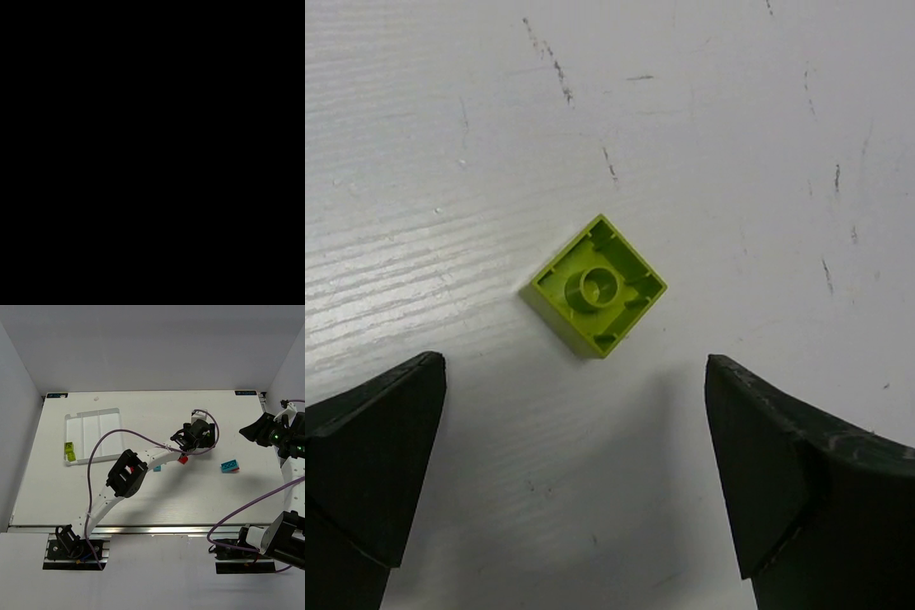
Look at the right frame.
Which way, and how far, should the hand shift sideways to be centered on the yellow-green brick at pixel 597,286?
right 0.3in
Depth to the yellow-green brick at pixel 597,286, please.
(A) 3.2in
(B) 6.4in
B
